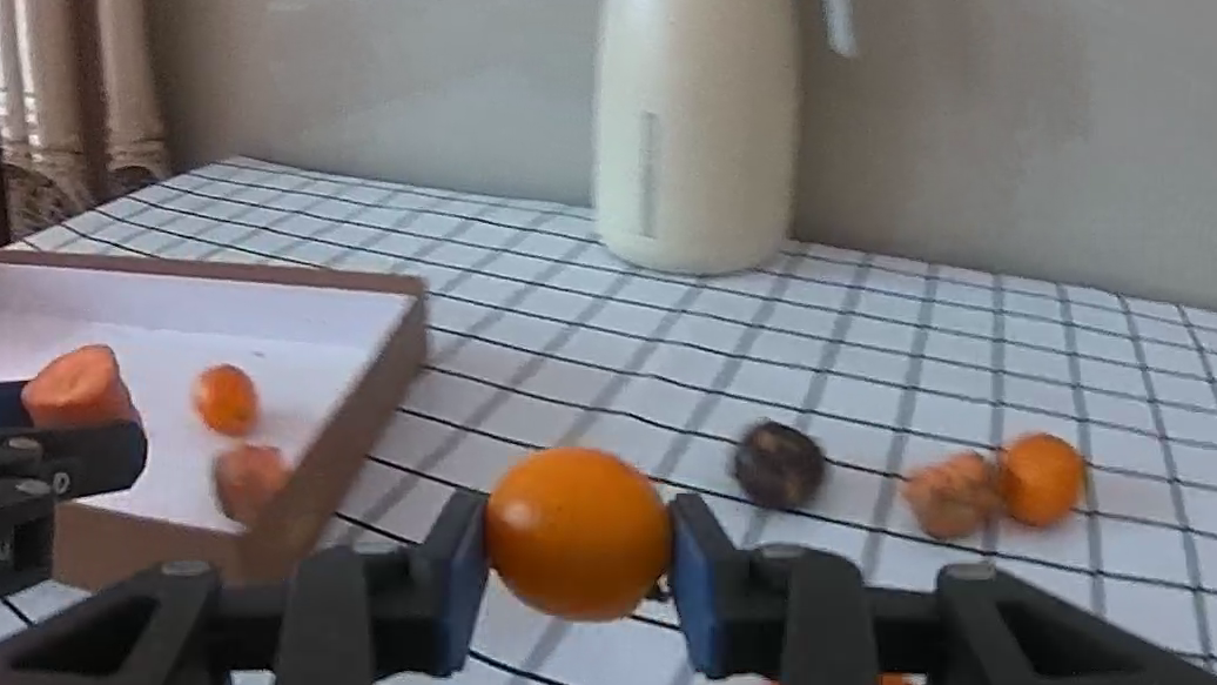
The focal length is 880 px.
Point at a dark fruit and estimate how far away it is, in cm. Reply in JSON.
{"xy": [774, 463], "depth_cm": 33.6}
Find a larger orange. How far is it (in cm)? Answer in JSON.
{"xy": [578, 537], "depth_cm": 12.7}
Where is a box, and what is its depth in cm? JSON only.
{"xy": [330, 347], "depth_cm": 45.7}
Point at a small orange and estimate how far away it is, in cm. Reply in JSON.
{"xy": [1042, 469], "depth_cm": 31.1}
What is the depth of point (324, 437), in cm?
32.0
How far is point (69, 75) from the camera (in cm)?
75.5
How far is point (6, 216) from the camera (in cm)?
85.7
